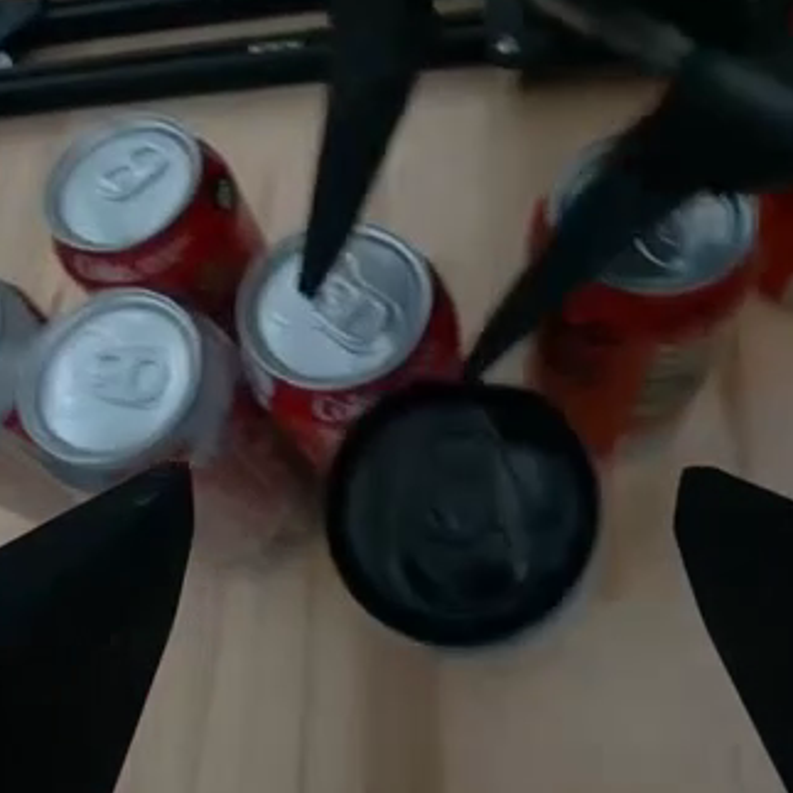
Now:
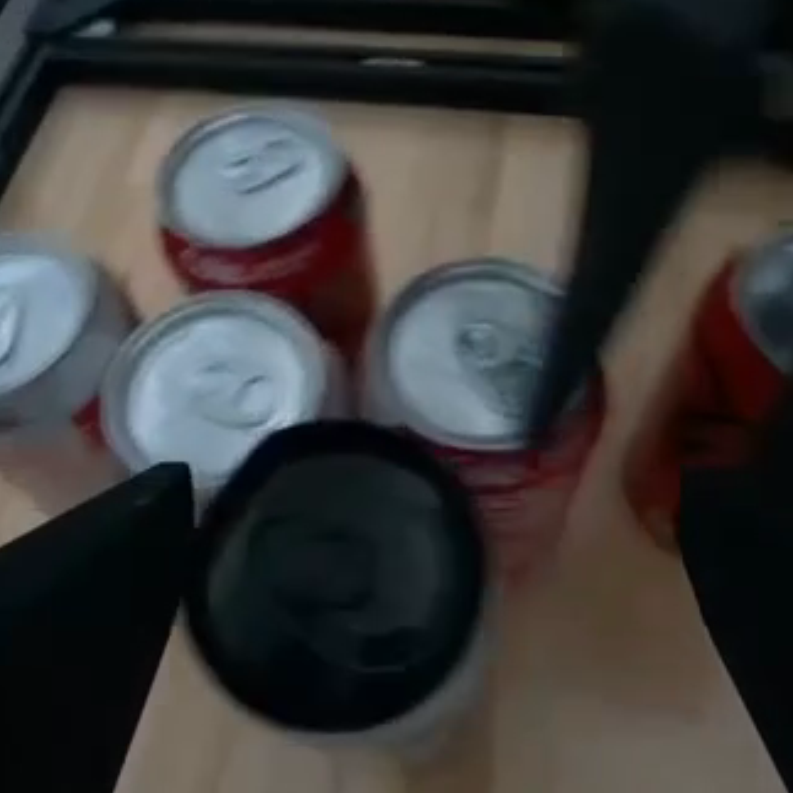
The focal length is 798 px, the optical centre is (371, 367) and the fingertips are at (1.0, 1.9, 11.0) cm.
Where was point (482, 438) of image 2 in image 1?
[344, 377]
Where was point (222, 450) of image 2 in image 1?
[131, 426]
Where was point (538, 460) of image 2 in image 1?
[395, 387]
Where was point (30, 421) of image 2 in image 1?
out of view
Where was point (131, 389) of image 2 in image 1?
[44, 388]
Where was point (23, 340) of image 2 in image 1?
out of view
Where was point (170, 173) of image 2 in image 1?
[56, 193]
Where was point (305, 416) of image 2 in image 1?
[193, 385]
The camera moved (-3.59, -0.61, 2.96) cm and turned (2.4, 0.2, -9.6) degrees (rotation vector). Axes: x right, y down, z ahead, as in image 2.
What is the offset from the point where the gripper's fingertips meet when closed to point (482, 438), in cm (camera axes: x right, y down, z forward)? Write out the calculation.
Match in image 1: (344, 377)
Lens distortion: small
Without the rotation = (344, 377) rotated by (-2.4, -0.2, 9.6) degrees = (337, 405)
Disparity in x = 337 - 482 = -145 px
Pixels from centre = 337 - 371 = -34 px
Depth = (focal length * move right - pixels from centre * move ahead) / disparity = (798 * (-3.59) - (-34) * 2.96) / (-145) = (-2864.82 - (-100.64)) / (-145) = -2764.18 / (-145) = 19.1 cm
Right of the camera = (x - centre x) * depth / focal length = (482 - 371) * 19.1 / 798 = 2.7 cm
Down from the camera = (y - centre y) * depth / focal length = (438 - 367) * 19.1 / 798 = 1.7 cm
Offset = (right, down, depth) - fingertips = (2.7, 1.7, 19.1) - (1.0, 1.9, 11.0) = (1.7, -0.2, 8.1) cm
Between the fingers? no
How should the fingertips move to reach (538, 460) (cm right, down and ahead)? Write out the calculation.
Match in image 1: (395, 387)
Lens distortion: small
Without the rotation = (395, 387) rotated by (-2.4, -0.2, 9.6) degrees = (386, 424)
Disparity in x = 386 - 538 = -152 px
Pixels from centre = 386 - 371 = 15 px
Depth = (focal length * move right - pixels from centre * move ahead) / disparity = (798 * (-3.59) - 15 * 2.96) / (-152) = (-2864.82 - 44.4) / (-152) = -2909.22 / (-152) = 19.1 cm
Right of the camera = (x - centre x) * depth / focal length = (538 - 371) * 19.1 / 798 = 4.0 cm
Down from the camera = (y - centre y) * depth / focal length = (460 - 367) * 19.1 / 798 = 2.2 cm
Offset = (right, down, depth) - fingertips = (4.0, 2.2, 19.1) - (1.0, 1.9, 11.0) = (3.0, 0.3, 8.1) cm
Between the fingers? no
